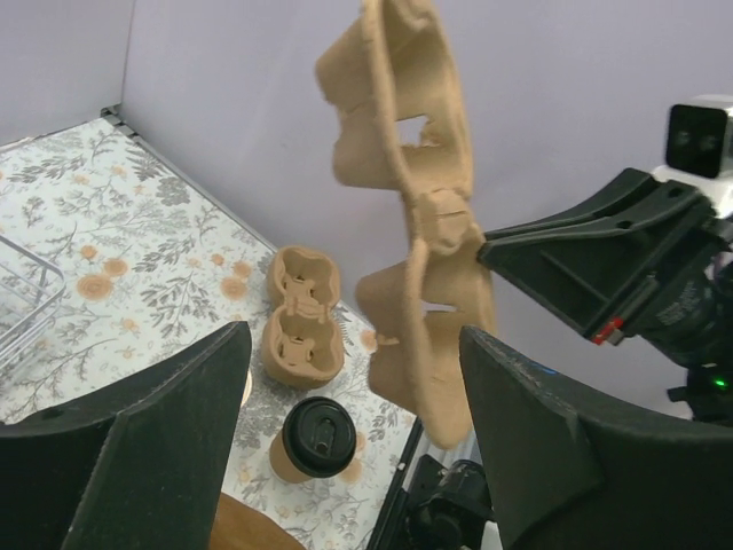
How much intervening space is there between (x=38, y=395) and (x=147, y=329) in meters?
0.136

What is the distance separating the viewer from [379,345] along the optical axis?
0.720ft

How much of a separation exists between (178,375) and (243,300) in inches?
23.17

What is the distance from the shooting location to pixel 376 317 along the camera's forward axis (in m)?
0.212

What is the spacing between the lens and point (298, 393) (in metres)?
0.625

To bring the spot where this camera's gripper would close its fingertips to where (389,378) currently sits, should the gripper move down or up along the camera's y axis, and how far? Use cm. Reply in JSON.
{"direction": "down", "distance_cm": 2.9}

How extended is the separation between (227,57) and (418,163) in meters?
0.530

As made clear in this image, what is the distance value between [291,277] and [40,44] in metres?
0.452

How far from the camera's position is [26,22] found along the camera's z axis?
21.62 inches

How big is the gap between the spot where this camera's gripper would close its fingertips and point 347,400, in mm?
535

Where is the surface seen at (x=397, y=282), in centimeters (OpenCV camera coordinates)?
(1.7, 0.1, 19.4)

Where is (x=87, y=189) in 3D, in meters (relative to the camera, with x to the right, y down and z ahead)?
(-0.392, -0.130, 0.646)

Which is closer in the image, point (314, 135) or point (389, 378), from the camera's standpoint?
point (389, 378)

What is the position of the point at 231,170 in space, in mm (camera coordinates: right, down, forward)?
(-212, -183, 755)

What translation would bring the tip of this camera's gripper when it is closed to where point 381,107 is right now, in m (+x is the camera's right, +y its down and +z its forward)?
(0.011, -0.085, 0.025)

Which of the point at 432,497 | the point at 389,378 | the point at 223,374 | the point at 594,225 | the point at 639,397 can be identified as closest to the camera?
the point at 223,374

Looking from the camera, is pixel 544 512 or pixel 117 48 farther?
pixel 117 48

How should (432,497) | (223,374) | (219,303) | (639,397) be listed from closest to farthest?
(223,374)
(432,497)
(219,303)
(639,397)

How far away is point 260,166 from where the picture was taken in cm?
73.0

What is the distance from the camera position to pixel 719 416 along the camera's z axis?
29.3cm

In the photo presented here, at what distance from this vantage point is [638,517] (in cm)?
5.8

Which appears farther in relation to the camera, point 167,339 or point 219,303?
point 219,303

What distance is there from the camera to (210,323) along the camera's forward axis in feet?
2.037

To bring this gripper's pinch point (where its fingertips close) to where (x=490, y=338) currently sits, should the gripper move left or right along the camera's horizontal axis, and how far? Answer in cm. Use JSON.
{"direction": "right", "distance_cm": 3.9}

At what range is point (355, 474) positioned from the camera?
1.963 ft

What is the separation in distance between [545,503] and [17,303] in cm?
60.7

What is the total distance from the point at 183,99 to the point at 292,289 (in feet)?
1.171
